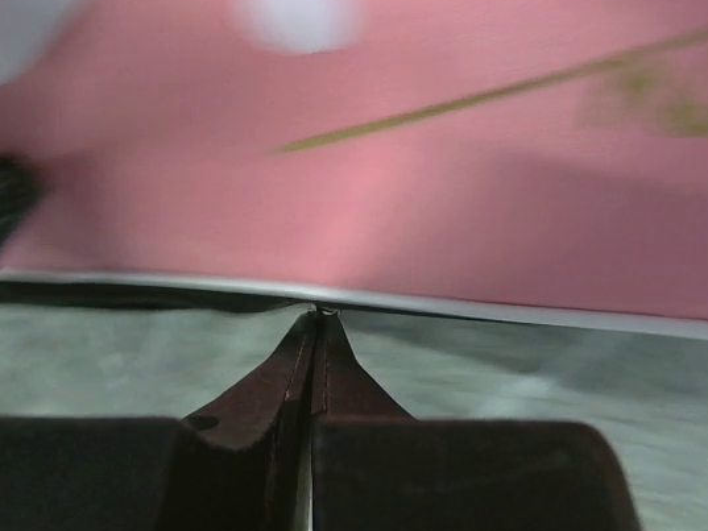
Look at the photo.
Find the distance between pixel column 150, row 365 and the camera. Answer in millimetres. 210
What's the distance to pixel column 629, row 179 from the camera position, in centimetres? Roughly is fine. 10
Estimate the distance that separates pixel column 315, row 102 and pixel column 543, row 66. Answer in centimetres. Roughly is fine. 5
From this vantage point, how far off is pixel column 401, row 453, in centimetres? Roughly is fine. 3
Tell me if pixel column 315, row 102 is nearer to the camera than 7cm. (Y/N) N
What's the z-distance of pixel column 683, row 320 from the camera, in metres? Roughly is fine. 0.11
